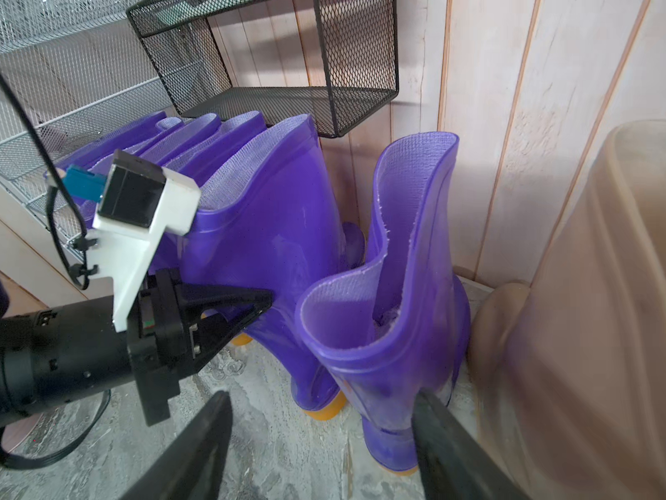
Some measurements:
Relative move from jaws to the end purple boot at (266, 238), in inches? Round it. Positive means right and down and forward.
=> -2, 0, 5
